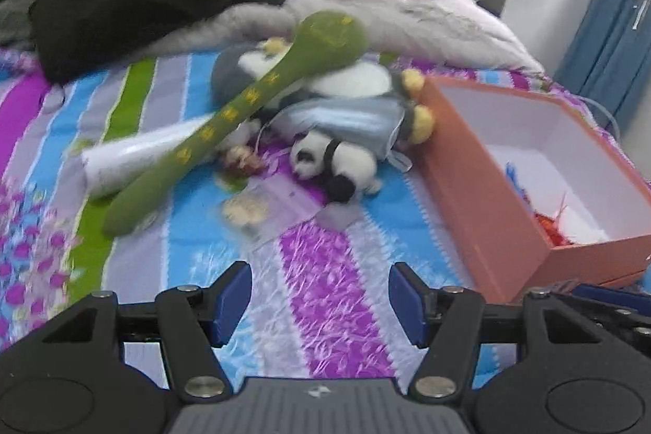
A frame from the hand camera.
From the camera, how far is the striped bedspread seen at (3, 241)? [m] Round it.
0.32 metres, roughly.
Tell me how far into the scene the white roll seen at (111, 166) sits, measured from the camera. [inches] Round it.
It's about 16 inches away.
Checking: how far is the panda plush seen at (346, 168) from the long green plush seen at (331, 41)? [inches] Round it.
Around 7 inches, point to point.
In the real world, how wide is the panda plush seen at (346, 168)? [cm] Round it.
Something like 7 centimetres.
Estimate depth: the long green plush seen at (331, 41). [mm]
It's about 513 millimetres away.
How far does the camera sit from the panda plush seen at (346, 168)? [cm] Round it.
Maybe 46 centimetres.
